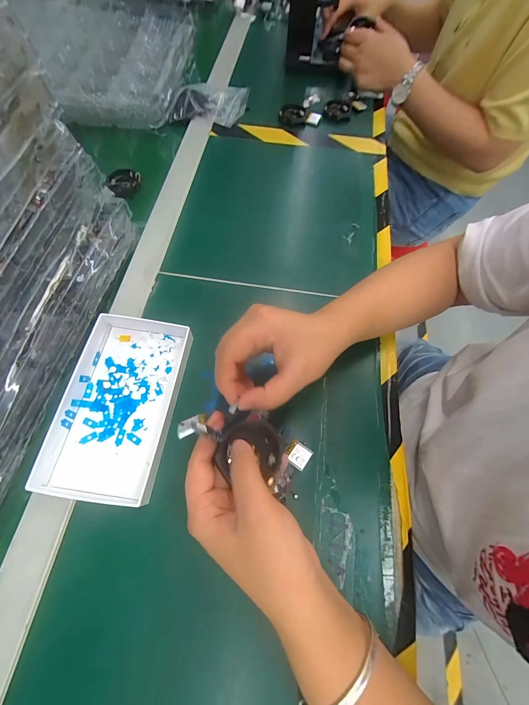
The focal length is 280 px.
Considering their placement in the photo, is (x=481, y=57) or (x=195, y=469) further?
(x=481, y=57)

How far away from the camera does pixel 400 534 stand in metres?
0.26

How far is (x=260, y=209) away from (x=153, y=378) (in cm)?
30.2

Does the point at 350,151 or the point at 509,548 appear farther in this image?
the point at 350,151

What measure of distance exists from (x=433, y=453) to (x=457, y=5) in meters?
0.80

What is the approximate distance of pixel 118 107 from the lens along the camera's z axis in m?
0.47

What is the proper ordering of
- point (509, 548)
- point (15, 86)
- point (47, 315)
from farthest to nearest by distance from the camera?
point (47, 315)
point (15, 86)
point (509, 548)

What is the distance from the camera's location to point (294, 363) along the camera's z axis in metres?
0.22

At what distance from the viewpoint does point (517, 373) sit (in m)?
0.22

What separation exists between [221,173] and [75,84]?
0.30 m

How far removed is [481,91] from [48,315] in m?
0.72

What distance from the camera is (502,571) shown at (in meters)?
0.20

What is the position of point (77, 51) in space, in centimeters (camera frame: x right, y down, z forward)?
(-32.8, -53.0, 50.1)

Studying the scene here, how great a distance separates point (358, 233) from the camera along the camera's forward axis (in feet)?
1.31

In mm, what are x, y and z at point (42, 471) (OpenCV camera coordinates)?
(-201, 108, 258)

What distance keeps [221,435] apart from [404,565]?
7.83 inches

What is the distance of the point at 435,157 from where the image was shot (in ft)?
1.96

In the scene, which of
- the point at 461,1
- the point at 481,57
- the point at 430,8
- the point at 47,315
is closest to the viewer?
the point at 47,315

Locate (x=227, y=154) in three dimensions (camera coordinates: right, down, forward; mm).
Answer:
(-61, -332, 476)

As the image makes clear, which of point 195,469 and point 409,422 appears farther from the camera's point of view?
point 409,422

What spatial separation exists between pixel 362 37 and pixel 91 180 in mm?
539

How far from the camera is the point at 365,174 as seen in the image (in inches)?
18.41

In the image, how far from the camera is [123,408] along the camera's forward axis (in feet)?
0.96
